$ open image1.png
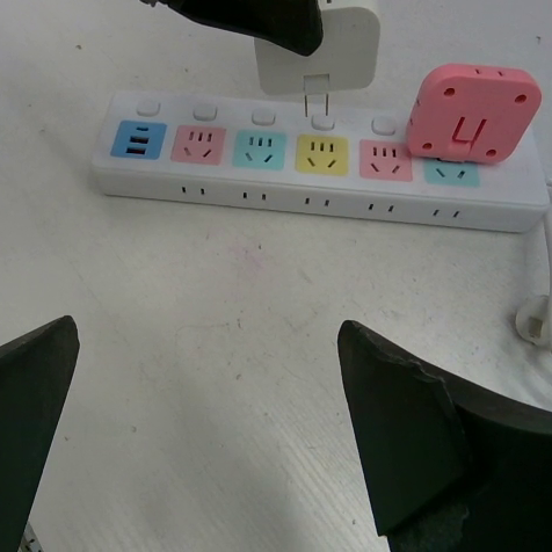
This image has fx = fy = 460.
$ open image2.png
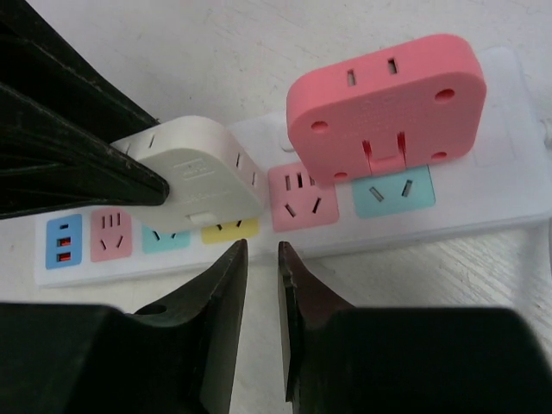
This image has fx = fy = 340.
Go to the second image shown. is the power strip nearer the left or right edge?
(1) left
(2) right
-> (2)
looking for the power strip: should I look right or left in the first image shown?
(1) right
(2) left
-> (2)
